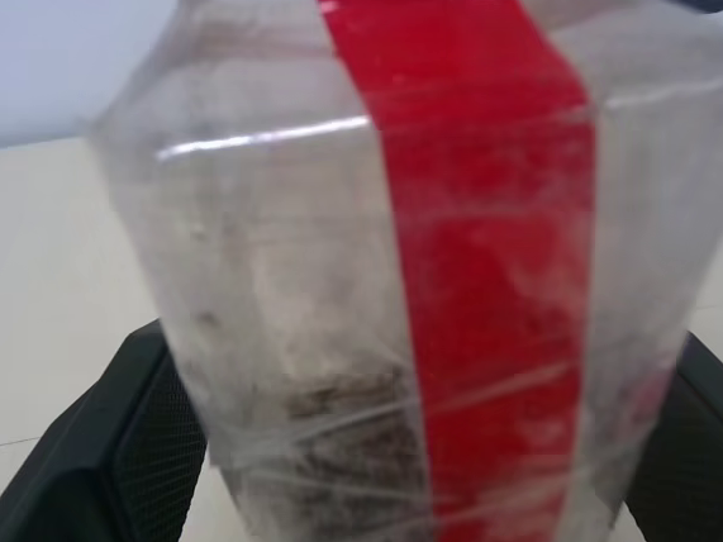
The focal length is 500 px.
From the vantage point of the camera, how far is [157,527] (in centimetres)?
6.3

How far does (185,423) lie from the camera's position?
0.226 ft

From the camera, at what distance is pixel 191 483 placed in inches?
2.71

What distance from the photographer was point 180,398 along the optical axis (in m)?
0.07

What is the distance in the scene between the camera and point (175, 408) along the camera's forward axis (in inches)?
2.66

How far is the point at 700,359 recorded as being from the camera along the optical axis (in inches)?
2.77
